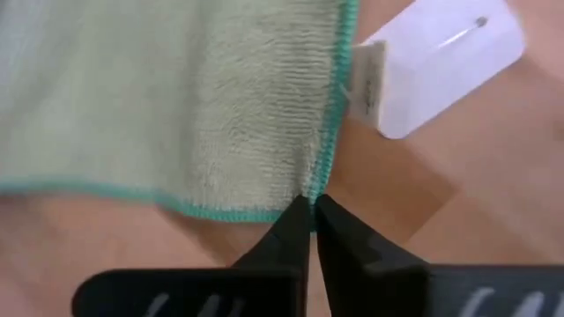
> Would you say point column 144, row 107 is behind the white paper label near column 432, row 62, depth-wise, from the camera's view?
Yep
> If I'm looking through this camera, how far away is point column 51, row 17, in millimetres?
Approximately 122 millimetres
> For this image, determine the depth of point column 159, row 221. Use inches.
Approximately 5.0 inches
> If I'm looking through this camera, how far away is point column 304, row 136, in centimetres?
Approximately 10.4 centimetres
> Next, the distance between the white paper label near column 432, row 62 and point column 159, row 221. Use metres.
Approximately 0.124 metres
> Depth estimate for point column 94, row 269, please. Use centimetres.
Approximately 14.1 centimetres
